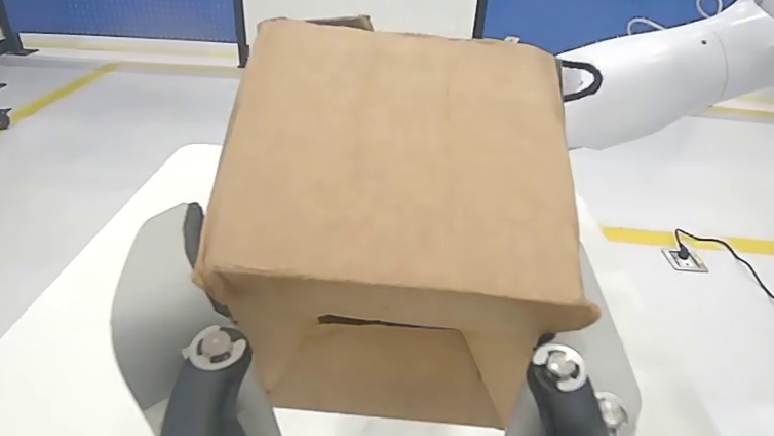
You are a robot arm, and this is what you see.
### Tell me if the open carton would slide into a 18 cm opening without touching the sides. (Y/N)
Y

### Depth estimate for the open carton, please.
10.3 cm

